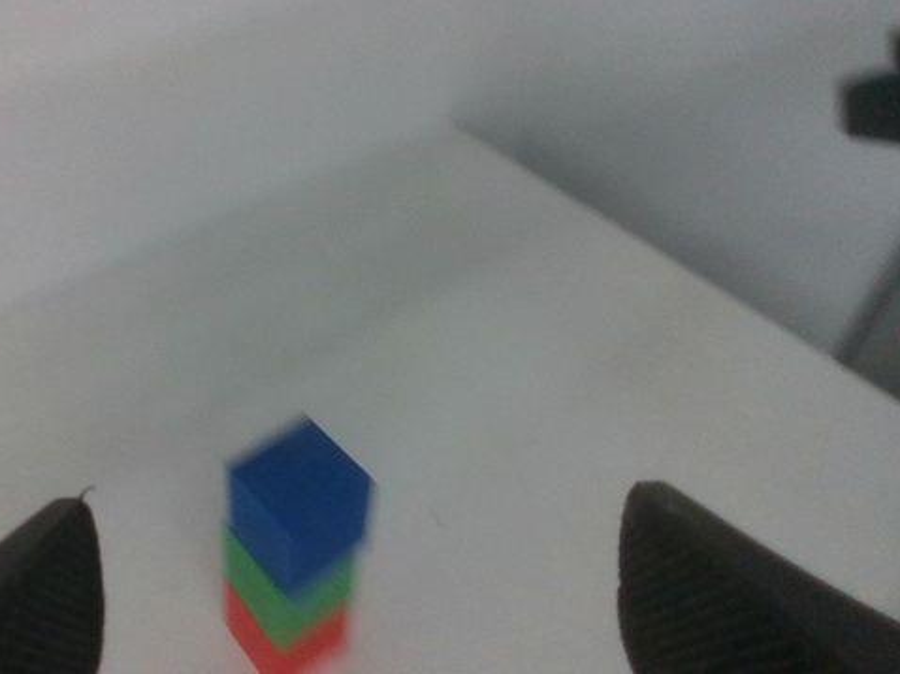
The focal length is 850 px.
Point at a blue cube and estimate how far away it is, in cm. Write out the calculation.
Pixel: (300, 503)
Opposite edges: (255, 451), (344, 556)
Size in pixels = sqrt((344 - 255)**2 + (556 - 451)**2) = 138 px
True size ~ 6.6 cm
Distance from the camera = focal length * true size / size in pixels = 850 * 6.6 / 138 = 40.7 cm
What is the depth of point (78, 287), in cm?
71.4
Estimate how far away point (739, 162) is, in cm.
85.6
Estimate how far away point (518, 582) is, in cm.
52.9
